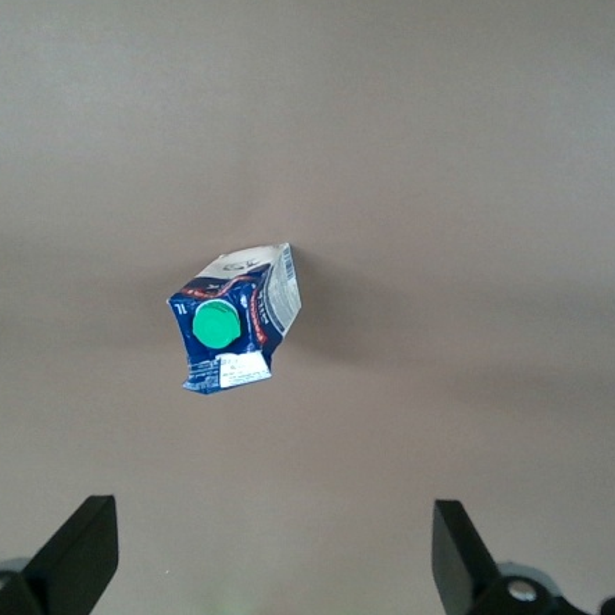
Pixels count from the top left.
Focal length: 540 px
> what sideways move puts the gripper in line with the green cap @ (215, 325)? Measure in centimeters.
Left: 6 centimeters
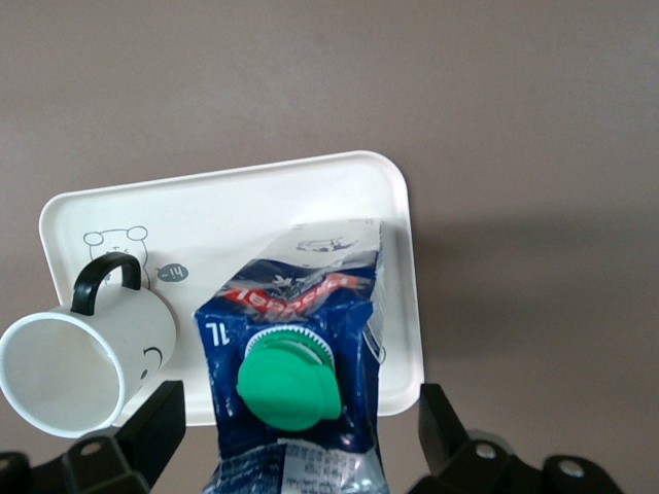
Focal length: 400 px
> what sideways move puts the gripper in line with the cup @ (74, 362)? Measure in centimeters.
Left: 20 centimeters
